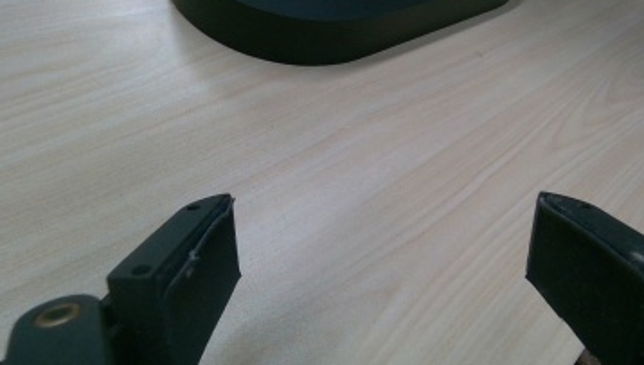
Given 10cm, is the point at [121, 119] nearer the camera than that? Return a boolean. False
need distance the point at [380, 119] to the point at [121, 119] 12cm
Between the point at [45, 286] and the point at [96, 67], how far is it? 11cm
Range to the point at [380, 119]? 21cm
